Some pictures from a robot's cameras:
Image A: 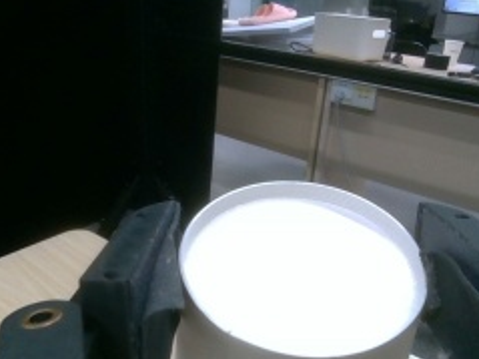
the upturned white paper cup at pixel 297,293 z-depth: 84 mm.
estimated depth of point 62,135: 1173 mm.
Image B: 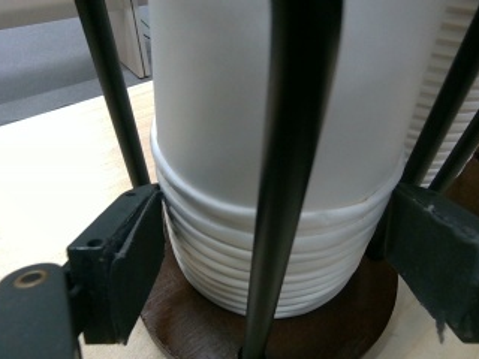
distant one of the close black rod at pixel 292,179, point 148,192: Point 148,192.
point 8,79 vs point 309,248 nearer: Point 309,248.
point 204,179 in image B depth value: 67 mm.
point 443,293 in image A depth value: 84 mm.
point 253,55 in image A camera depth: 1247 mm.
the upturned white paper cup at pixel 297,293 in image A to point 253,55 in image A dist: 1221 mm.
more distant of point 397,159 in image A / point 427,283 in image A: Point 397,159 in image A.
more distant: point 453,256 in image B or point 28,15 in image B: Point 28,15 in image B.
